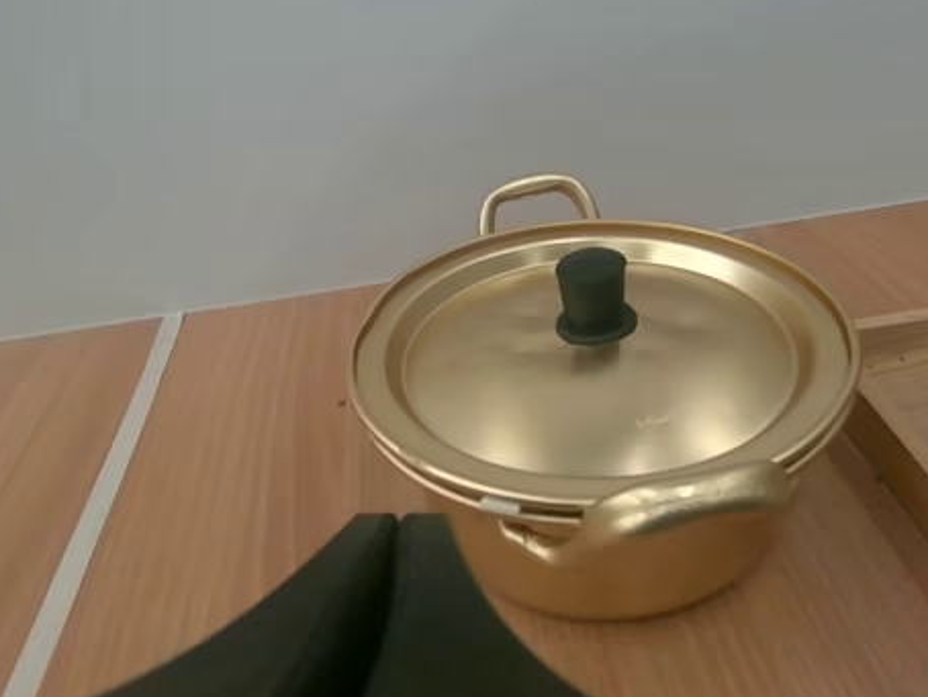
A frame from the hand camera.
Prompt: Estimate the actual length of the black knob at <595, 297>. I need it in m. Just the number.
Response: 0.032

Prompt: Not the length, the width: how wide is the black knob at <595, 297>, in m? Just the number.
Response: 0.021

